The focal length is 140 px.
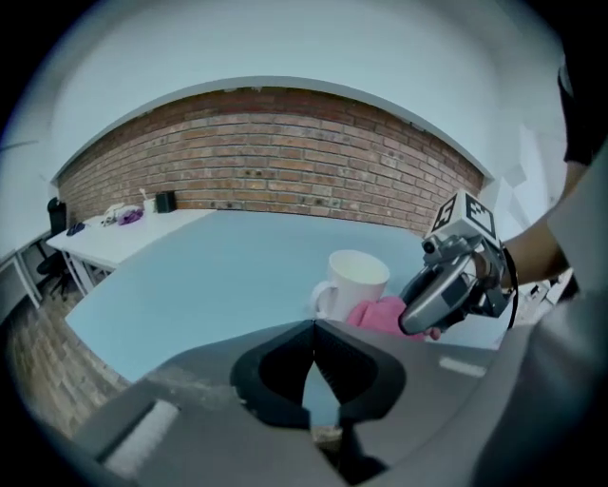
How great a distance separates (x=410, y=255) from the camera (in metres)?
0.433

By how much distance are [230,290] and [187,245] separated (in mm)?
235

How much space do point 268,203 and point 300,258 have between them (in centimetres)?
47.9

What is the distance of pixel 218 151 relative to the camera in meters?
0.559

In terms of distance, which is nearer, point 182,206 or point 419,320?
point 419,320

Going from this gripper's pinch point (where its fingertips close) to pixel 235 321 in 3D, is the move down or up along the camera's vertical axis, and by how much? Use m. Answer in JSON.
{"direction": "down", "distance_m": 0.042}

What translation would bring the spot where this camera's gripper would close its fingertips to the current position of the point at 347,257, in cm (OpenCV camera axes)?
(4.3, -4.1, 7.3)

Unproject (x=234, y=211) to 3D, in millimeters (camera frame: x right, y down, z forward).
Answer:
(-375, -186, 671)

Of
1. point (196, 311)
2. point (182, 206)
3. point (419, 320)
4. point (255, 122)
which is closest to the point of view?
point (419, 320)

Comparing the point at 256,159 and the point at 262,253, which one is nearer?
the point at 262,253

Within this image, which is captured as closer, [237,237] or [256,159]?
[237,237]

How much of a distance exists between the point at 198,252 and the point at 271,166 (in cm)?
52.6

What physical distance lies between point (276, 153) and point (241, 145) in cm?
17.8

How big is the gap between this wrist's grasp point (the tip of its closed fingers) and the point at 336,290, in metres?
0.048

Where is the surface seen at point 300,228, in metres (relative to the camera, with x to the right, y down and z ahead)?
(-0.027, -0.073, 0.533)

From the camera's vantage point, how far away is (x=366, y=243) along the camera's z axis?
46.8 centimetres

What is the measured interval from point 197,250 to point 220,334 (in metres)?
0.255

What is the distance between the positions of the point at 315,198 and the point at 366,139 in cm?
39.7

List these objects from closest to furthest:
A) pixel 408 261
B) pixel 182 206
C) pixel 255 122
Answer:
pixel 408 261, pixel 255 122, pixel 182 206

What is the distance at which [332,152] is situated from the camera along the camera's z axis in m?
0.612

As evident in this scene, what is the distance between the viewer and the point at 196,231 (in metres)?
0.404

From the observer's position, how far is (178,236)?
1.177 ft

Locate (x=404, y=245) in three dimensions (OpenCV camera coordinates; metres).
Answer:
(0.385, -0.009, 0.512)

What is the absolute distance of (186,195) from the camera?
0.625 m

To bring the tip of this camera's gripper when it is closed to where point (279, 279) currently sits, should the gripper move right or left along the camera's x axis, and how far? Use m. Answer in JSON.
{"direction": "left", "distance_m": 0.060}

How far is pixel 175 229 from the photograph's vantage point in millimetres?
399

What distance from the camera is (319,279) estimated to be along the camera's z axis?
0.272 meters
